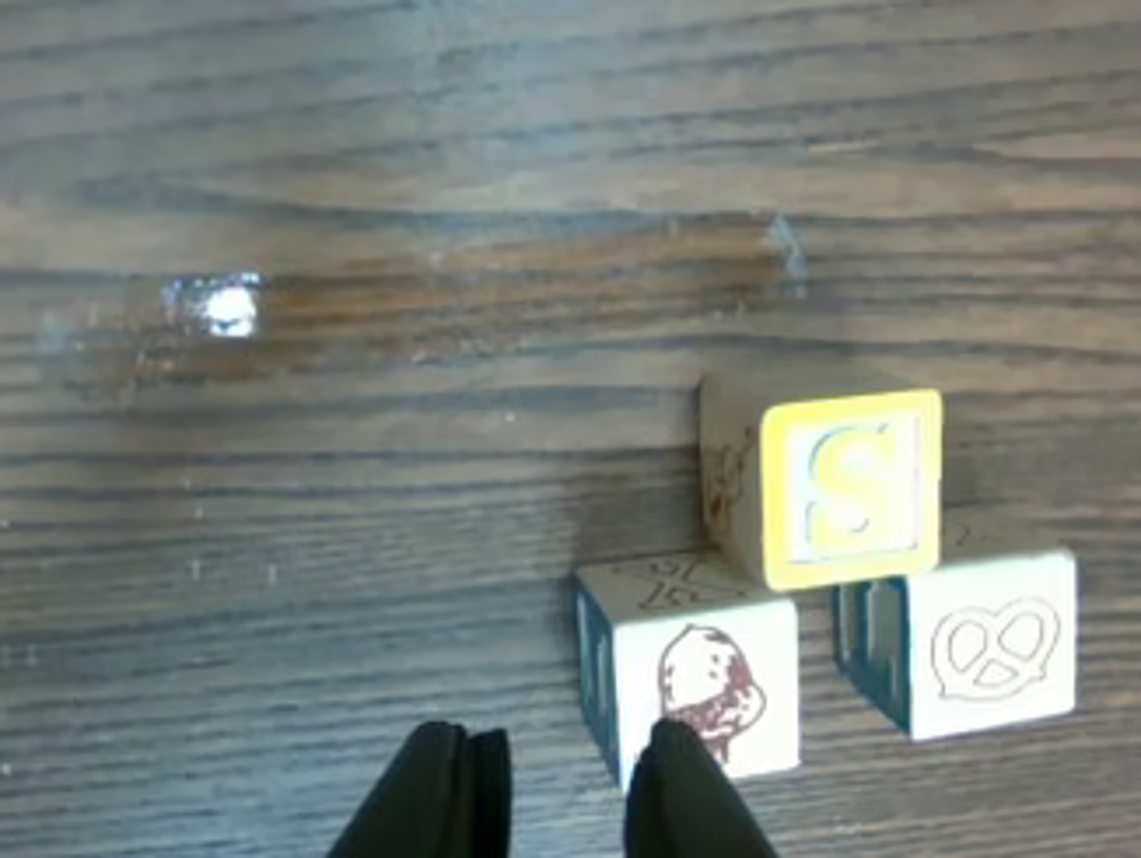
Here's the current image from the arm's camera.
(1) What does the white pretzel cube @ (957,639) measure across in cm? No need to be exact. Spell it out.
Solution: Four centimetres.
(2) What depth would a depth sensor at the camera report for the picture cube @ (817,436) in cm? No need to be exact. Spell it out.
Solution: Eighteen centimetres.
